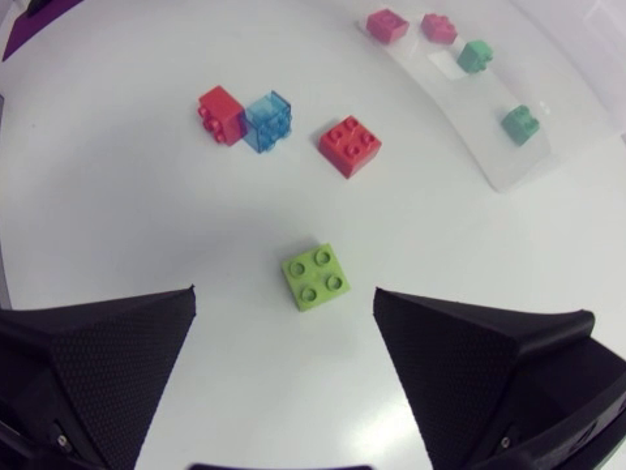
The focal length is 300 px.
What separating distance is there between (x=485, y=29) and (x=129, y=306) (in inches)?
18.16

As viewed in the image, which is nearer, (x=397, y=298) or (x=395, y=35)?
(x=397, y=298)

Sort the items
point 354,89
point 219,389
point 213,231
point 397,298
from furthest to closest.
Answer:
point 354,89, point 213,231, point 219,389, point 397,298

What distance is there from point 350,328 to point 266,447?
0.10 metres

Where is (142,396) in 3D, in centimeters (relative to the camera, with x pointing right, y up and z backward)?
(-4.5, -4.5, -6.3)

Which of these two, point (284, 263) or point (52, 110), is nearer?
point (284, 263)

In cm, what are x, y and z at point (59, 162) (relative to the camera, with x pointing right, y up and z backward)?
(-23.2, 6.4, -19.3)

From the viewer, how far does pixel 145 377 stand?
6.5 centimetres

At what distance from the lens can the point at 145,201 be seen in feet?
0.63

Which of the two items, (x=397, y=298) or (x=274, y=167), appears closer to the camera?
(x=397, y=298)

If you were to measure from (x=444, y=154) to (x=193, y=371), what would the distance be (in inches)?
9.77

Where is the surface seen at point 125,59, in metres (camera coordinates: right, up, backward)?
(-0.196, 0.186, -0.228)

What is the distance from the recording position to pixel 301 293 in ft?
0.54

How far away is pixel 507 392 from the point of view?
4.1 cm

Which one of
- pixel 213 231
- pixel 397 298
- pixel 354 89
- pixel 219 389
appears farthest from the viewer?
pixel 354 89

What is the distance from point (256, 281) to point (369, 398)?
0.11m

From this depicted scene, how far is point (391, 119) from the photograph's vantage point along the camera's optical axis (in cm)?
22.8

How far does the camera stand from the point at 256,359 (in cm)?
17.3

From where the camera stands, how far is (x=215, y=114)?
0.590ft

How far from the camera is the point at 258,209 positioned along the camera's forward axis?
198mm

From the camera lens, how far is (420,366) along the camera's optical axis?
75 millimetres

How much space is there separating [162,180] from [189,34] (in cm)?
17.7

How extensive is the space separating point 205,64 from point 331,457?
1.102 feet
